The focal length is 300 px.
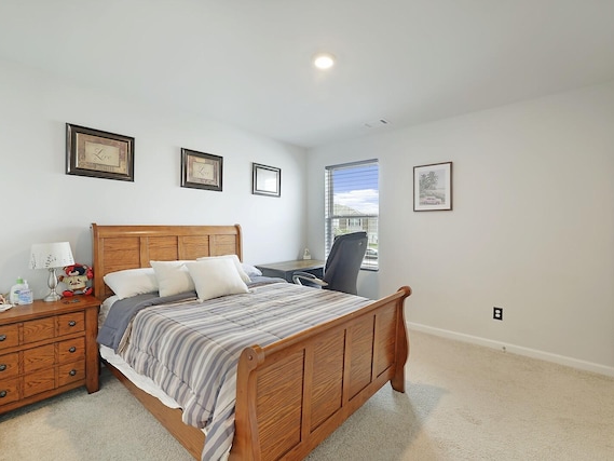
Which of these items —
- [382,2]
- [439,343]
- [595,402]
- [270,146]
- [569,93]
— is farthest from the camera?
[270,146]

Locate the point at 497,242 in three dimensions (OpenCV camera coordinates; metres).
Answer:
(1.96, 0.12, 3.03)

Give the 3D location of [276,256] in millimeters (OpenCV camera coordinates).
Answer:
(-420, 369, 4323)

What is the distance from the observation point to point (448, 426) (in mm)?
1888

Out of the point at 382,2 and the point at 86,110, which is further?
the point at 86,110

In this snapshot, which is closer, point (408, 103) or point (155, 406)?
point (155, 406)

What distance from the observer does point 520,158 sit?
9.47 ft

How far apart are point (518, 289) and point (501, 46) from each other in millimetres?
2190

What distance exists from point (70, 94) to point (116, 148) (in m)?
0.51

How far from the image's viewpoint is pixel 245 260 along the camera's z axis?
393 cm

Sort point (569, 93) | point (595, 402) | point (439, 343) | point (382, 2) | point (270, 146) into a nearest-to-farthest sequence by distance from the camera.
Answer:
point (382, 2) < point (595, 402) < point (569, 93) < point (439, 343) < point (270, 146)

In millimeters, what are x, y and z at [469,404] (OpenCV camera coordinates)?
(1170, 1243, 2123)

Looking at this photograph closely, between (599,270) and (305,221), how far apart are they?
3.44 m

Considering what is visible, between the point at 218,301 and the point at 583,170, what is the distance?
10.9 feet

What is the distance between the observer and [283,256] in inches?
174

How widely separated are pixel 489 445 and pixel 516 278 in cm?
176

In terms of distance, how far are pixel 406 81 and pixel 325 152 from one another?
6.81 ft

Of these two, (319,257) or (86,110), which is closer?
(86,110)

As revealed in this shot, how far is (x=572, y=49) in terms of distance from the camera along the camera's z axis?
6.64ft

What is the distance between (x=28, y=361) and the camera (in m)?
2.09

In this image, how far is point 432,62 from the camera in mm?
2226

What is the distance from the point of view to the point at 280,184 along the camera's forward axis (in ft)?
14.3

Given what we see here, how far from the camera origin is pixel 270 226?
13.9 ft
